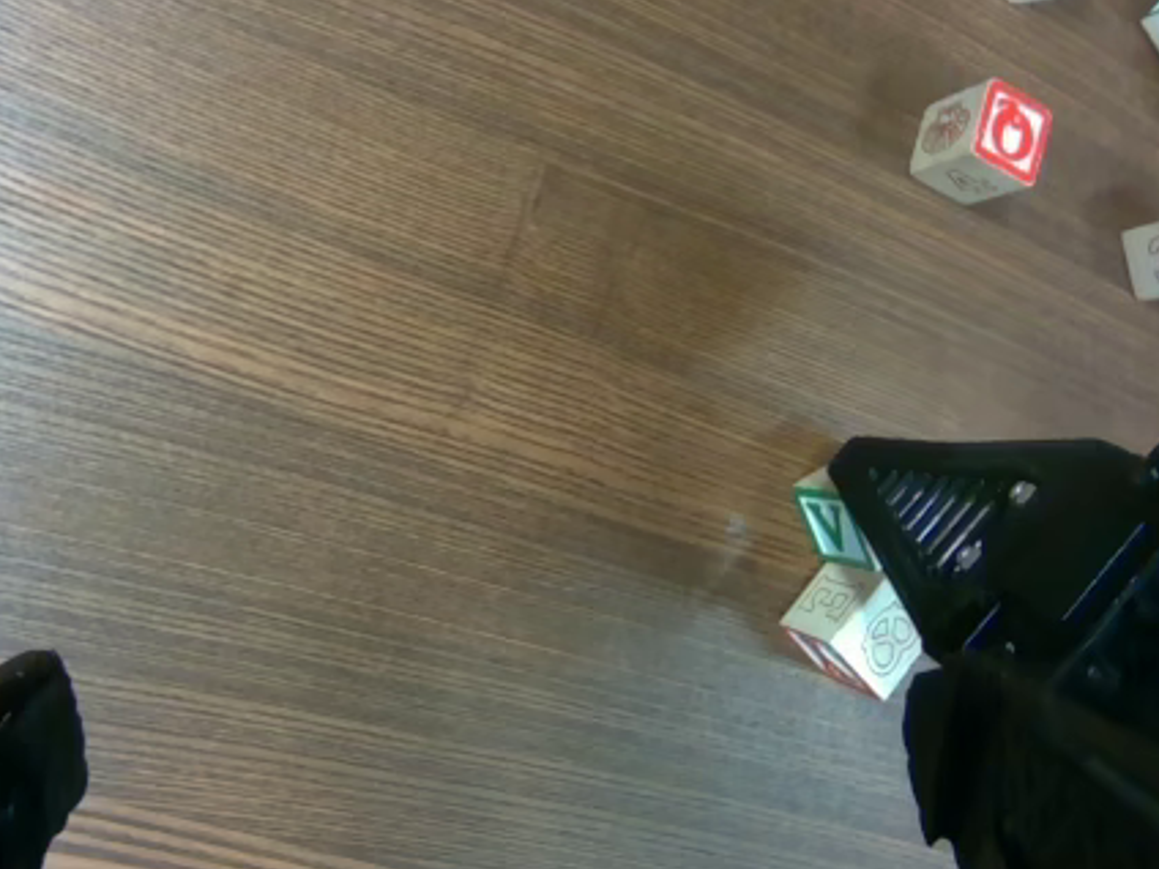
[request] In this gripper camera view, is the pretzel-marked cube at pixel (988, 124) narrow enough to fit between fingers that open to 7 cm? (yes/no)
[reply] Yes
[request] Keeping the camera still, which direction would the pretzel-marked cube at pixel (988, 124) have to move to be centred left-to-right in the image? Answer left or right.
[reply] left
